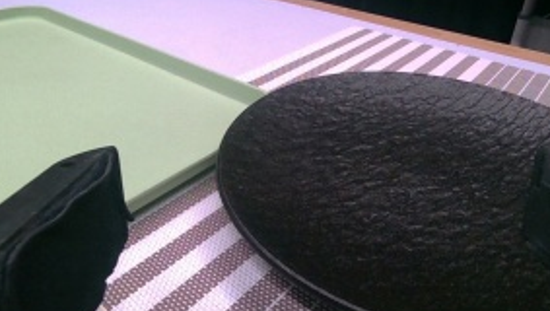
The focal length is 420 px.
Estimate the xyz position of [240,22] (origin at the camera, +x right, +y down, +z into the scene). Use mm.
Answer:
(-39, -150, 470)

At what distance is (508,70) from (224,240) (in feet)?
0.995

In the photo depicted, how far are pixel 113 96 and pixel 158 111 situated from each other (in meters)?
0.045

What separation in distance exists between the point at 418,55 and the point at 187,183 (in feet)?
0.876

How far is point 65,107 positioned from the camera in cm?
29.5

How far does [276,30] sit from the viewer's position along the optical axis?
450mm

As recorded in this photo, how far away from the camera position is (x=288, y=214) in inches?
7.39

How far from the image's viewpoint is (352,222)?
190 mm

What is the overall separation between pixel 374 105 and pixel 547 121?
102mm

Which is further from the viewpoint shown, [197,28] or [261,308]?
[197,28]

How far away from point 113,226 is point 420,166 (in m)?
0.182

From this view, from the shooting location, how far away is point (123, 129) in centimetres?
27.3

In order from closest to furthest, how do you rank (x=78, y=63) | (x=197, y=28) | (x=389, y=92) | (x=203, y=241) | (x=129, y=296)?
(x=129, y=296) < (x=203, y=241) < (x=389, y=92) < (x=78, y=63) < (x=197, y=28)

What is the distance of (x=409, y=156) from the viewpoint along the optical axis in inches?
9.27

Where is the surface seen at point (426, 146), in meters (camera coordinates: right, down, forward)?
(0.088, -0.005, 0.243)

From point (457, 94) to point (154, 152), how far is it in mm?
199

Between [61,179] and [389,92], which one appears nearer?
[61,179]

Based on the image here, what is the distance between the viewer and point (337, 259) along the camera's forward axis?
165 mm

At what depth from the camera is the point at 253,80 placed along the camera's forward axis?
1.115 ft

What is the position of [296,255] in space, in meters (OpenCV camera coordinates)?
(0.008, 0.038, 0.162)

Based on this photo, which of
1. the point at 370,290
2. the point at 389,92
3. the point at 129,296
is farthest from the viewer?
the point at 389,92

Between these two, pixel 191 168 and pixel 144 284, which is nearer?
pixel 144 284

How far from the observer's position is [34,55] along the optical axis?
375 millimetres
